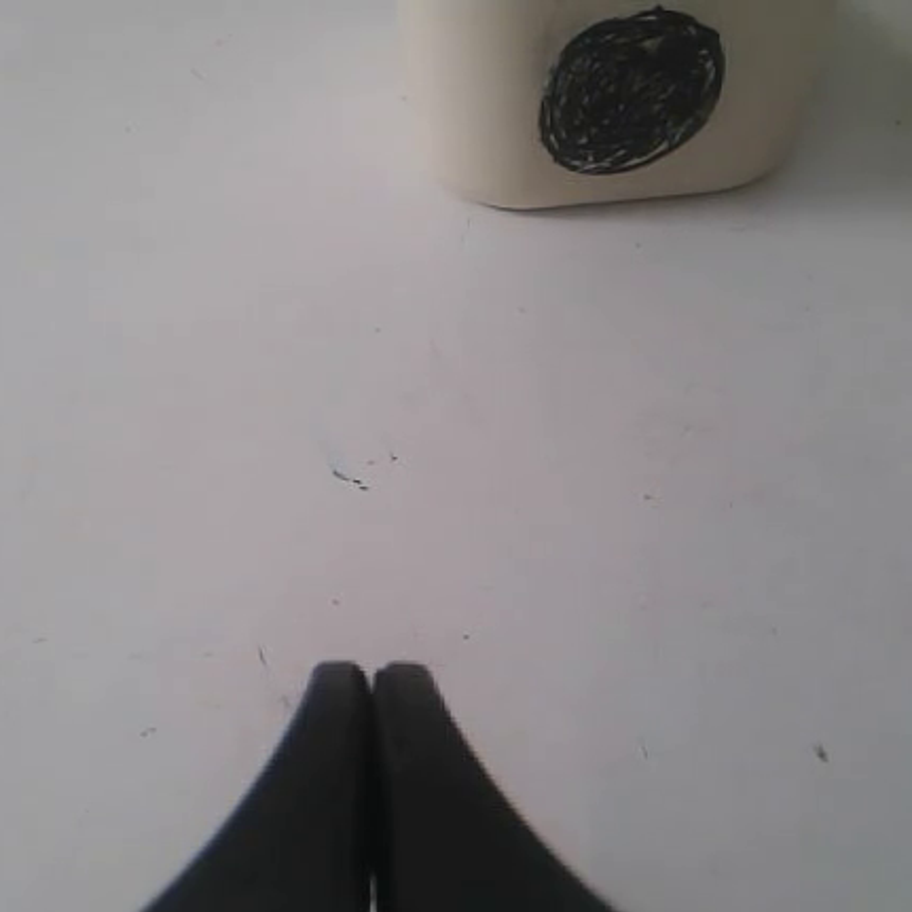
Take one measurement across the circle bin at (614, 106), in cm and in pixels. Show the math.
Physical size ≈ 14.6 cm
Edge pixels: (415, 103), (803, 103)
Apparent size = 803 - 415 = 388 px
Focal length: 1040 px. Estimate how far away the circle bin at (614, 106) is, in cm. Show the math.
Depth = focal length × physical size / apparent size = 1040 × 14.6 / 388 = 39.1 cm
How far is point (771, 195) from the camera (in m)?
0.423
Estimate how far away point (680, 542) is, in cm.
29.5
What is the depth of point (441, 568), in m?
0.292
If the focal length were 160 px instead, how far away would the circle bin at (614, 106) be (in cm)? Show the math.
Depth = focal length × physical size / apparent size = 160 × 14.6 / 388 = 6.0 cm
